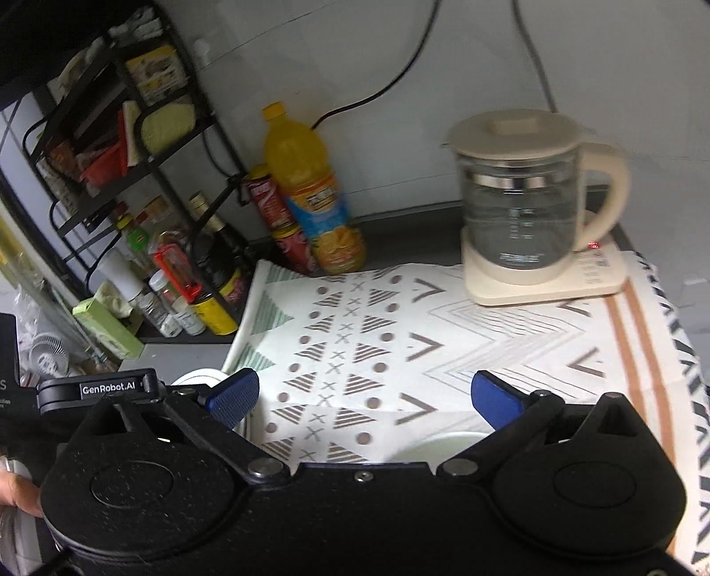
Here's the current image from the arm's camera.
Find the true width of the orange juice bottle. Measure in centimetres. No need to be exact. Number only.
Answer: 7
I'd like the distance from the camera to the cloth. Measure in centimetres. No need to be exact. Number only.
Answer: 39
How far off is the orange juice bottle at (297, 157) from the cloth at (366, 363)? Measure in centimetres. No need to be exact. Number only.
Answer: 27
